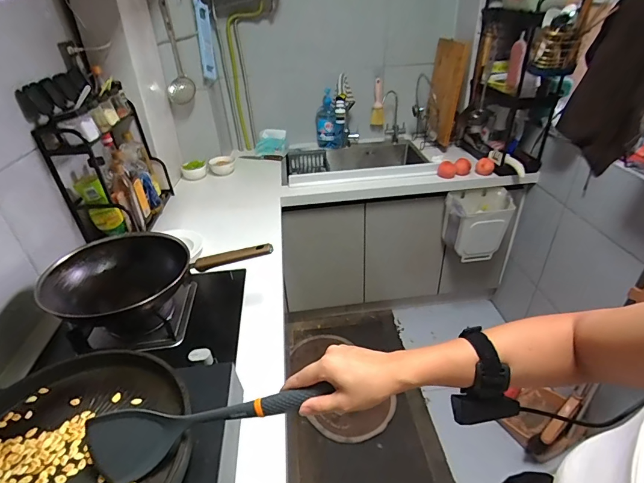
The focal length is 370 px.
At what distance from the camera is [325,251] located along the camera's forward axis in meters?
1.73

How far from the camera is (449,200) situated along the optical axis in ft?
4.95

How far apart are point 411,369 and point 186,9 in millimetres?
1426

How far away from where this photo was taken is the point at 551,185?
54.49 inches

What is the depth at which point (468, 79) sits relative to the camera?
61.07 inches

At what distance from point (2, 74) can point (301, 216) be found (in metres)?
0.98

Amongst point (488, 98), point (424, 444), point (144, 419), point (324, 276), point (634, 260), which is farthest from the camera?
point (324, 276)

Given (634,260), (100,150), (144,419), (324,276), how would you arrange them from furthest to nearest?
(324,276), (100,150), (634,260), (144,419)

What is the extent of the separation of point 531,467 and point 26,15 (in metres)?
1.98

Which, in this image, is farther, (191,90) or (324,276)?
(324,276)

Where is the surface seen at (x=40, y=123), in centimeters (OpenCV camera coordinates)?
(-72.2, -30.3, 97.3)

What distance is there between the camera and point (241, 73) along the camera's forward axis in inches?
65.42

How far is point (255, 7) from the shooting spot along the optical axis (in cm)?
147.8

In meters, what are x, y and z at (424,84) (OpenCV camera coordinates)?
(0.428, -0.656, 1.564)

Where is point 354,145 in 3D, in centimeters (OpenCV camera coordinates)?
(16.7, -48.5, 189.2)

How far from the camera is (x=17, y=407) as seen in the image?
1.884 ft

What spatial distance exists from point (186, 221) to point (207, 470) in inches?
39.26

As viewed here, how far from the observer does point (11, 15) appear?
0.90 metres

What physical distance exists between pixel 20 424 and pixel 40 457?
7.9 cm

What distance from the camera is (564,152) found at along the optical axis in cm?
131.9

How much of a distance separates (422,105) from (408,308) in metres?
0.96

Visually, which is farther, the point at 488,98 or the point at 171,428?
the point at 488,98
